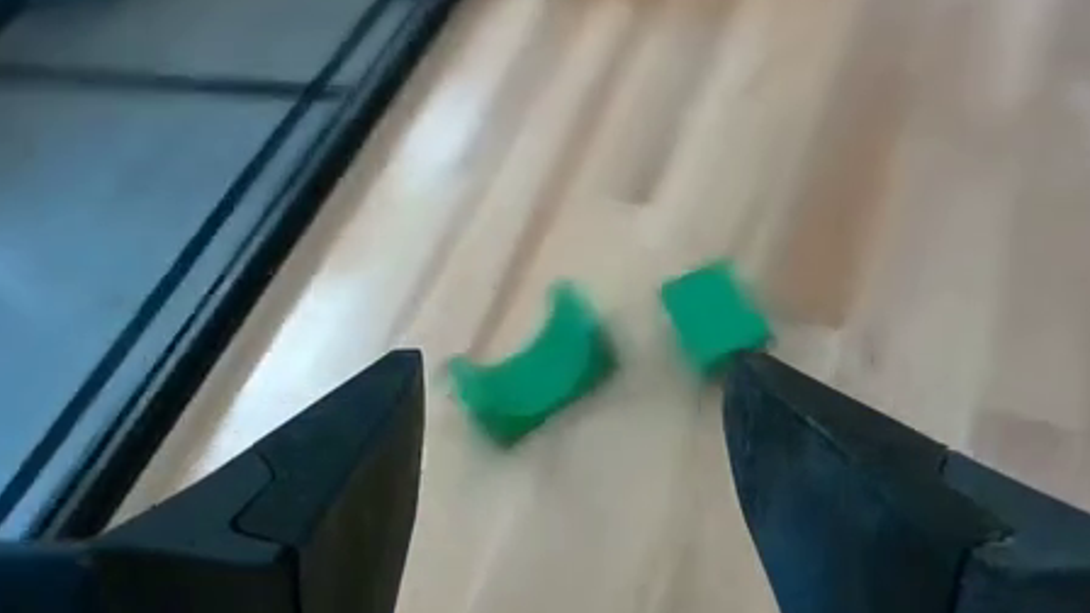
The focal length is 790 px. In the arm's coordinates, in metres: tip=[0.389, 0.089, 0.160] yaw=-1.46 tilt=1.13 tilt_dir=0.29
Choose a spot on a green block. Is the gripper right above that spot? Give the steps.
Green block: at (714, 315)
Spot straight below the gripper: below the image
Error right in the image: about 0.011 m
Error up in the image: about 0.115 m
Image right, in the arm's axes = (cos(yaw), sin(yaw)) = (cos(-1.46), sin(-1.46)) = (0.111, -0.994)
Image up, in the arm's axes = (-sin(yaw), cos(yaw)) = (0.994, 0.111)
Move = error right * image right + error up * image up = 0.011 * (0.111, -0.994) + 0.115 * (0.994, 0.111) = (0.116, 0.002) m
Target = tip + move = (0.389, 0.089) + (0.116, 0.002) = (0.505, 0.091) m
Distance to move = sqrt(0.116^2 + 0.002^2) = 0.116 m
Lined up (within 0.02 m)? 0.116 >= 0.02, so no
